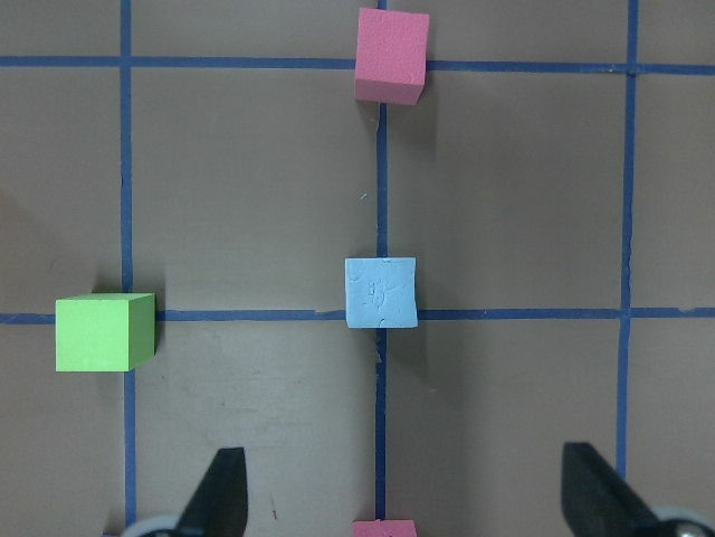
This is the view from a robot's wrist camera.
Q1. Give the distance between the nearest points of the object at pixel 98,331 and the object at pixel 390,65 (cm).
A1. roughly 25.9 centimetres

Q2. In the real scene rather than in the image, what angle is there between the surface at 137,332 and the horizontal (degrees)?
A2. roughly 90 degrees

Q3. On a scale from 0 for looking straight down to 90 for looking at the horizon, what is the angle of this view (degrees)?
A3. roughly 3 degrees

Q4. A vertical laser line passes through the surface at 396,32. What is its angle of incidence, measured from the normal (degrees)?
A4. roughly 1 degree

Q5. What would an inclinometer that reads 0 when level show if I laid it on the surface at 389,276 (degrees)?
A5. roughly 2 degrees

